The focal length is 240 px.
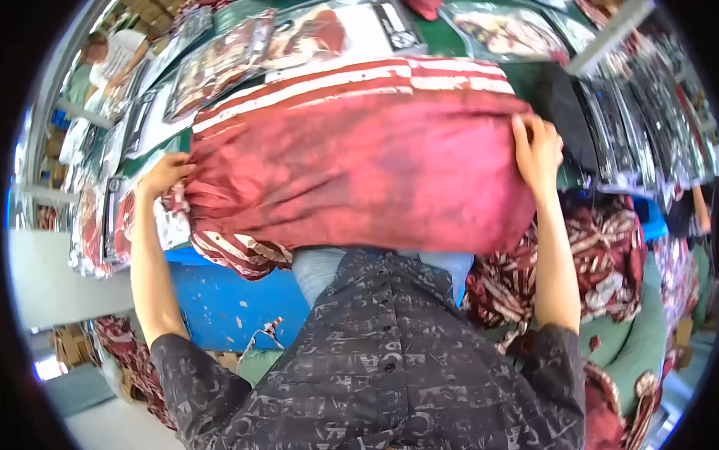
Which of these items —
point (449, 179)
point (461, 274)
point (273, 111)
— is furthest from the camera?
point (461, 274)

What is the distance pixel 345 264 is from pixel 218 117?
48.7 centimetres

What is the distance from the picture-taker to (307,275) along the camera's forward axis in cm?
59.5

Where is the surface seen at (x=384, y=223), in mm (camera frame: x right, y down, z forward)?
(38, -2, 362)

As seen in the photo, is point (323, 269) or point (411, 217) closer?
point (411, 217)

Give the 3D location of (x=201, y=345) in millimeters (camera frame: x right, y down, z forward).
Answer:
(-1203, 886, 1306)

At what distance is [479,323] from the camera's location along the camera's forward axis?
3.600 ft

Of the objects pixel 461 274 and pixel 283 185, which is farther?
pixel 461 274

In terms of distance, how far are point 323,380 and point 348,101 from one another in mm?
381

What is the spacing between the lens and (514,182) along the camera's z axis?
33.4 centimetres

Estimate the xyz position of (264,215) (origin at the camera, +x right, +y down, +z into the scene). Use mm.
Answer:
(-153, -15, 361)

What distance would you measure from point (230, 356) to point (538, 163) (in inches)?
62.62

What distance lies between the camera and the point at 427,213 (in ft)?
1.148

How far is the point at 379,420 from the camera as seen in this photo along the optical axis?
149 mm

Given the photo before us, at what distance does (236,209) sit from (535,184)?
50.7 cm

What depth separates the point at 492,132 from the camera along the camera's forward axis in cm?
31.3

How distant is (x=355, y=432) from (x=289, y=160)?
35.4 centimetres

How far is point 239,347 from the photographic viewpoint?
1241 millimetres

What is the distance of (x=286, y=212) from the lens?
1.179 feet

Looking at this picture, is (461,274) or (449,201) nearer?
(449,201)

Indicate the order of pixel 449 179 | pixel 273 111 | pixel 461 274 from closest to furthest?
pixel 449 179 → pixel 273 111 → pixel 461 274

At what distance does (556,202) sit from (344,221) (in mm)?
340

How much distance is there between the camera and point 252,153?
360 millimetres
